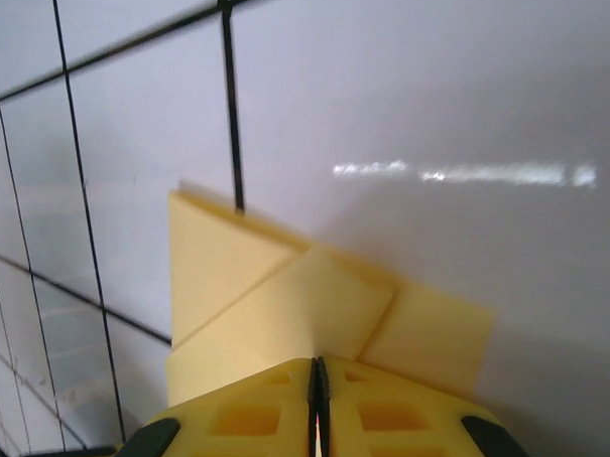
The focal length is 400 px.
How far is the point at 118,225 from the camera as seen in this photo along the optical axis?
0.15 m

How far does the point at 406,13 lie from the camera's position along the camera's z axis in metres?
0.07

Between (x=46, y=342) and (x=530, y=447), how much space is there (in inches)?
10.67

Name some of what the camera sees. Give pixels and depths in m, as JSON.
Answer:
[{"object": "sheet", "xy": [291, 307], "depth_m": 0.095}]

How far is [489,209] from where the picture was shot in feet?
0.21

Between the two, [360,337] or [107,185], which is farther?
[107,185]

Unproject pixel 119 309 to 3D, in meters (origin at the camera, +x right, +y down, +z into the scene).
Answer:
(-0.077, 0.034, 0.166)

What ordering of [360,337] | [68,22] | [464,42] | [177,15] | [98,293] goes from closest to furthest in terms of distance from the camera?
[464,42]
[360,337]
[177,15]
[68,22]
[98,293]

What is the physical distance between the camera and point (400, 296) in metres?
0.08

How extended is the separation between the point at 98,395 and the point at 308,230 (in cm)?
17.7

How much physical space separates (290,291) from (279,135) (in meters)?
0.04

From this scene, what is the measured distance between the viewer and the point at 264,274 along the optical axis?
99 mm

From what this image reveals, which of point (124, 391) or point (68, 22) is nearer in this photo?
point (68, 22)

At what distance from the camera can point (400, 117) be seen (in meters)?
0.07

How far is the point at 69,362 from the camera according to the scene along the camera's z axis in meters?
0.23

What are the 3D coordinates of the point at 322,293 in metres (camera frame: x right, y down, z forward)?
(0.004, 0.014, 0.088)

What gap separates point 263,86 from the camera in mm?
91

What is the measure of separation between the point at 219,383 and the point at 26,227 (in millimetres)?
177
